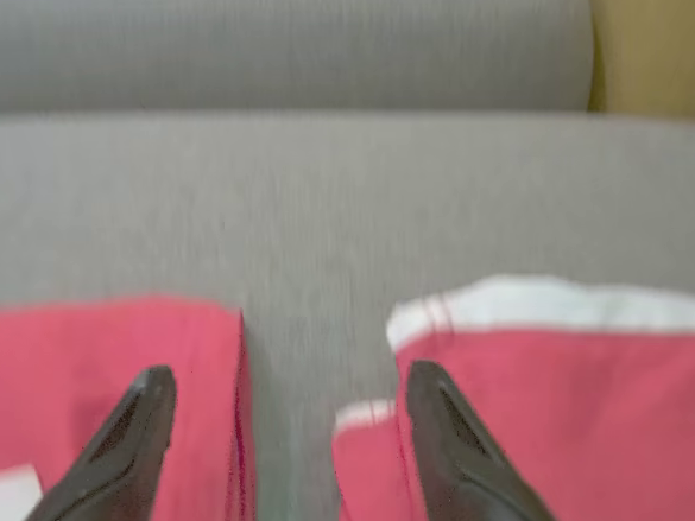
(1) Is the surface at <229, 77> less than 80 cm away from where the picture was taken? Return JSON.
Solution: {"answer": true}
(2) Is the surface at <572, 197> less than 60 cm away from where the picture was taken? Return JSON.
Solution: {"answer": true}
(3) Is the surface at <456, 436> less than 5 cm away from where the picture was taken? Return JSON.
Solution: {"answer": false}
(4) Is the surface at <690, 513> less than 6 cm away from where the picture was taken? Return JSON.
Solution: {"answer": false}
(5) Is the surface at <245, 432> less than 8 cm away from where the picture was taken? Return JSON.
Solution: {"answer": false}
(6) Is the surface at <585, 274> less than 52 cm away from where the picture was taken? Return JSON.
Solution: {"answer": true}
